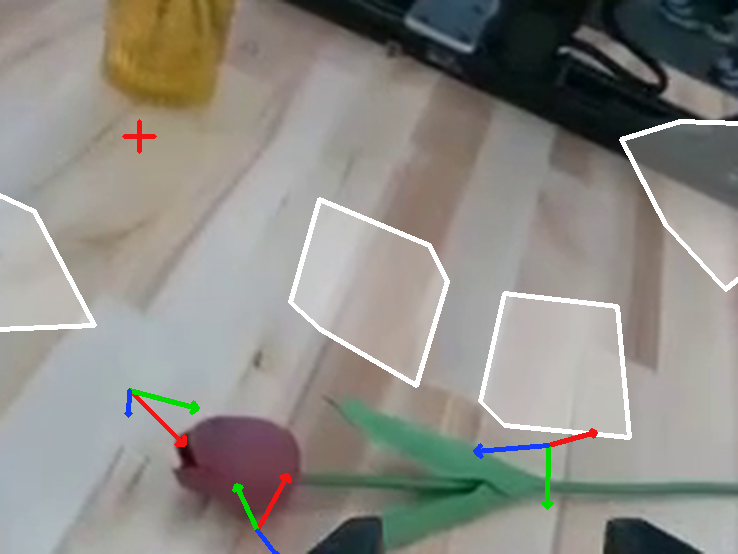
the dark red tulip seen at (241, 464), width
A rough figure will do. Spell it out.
four centimetres
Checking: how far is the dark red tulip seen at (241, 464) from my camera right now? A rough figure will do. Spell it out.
thirty-two centimetres
